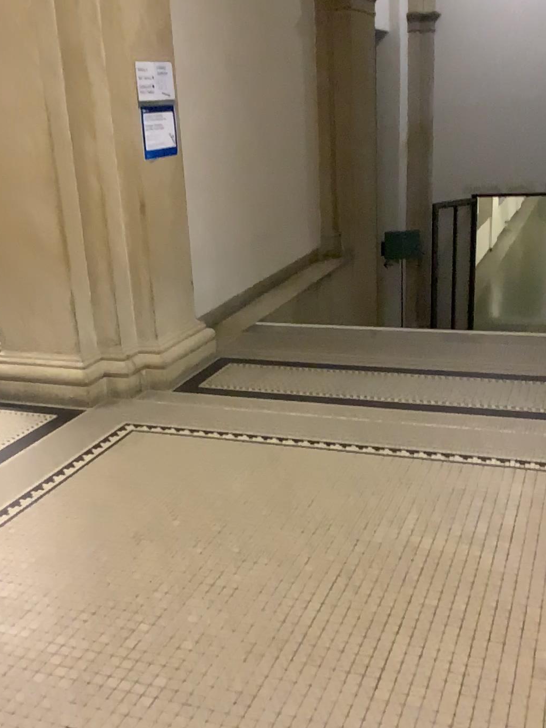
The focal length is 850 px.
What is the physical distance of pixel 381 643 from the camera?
2539mm

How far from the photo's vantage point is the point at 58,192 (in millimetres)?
4591

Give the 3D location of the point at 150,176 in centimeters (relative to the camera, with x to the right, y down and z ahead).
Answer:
(-70, -106, 484)

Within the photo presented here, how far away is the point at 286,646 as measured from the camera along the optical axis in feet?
8.35

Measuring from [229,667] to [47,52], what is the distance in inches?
129

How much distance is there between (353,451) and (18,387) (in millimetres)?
2125

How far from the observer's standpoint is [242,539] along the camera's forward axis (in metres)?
3.20

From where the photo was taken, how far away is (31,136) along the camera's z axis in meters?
4.46

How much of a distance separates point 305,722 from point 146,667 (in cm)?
53

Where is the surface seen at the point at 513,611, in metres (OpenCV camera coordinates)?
(0.76, 0.78, 2.66)

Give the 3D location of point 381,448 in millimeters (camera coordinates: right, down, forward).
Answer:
(510, 394, 3976)

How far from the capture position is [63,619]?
2.75 m

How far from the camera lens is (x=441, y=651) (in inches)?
97.9

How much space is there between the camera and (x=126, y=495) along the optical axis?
11.9 ft

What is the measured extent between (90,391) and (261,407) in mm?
1072

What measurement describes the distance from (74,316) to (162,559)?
2.16 metres

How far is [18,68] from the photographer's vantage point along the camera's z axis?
14.4 ft
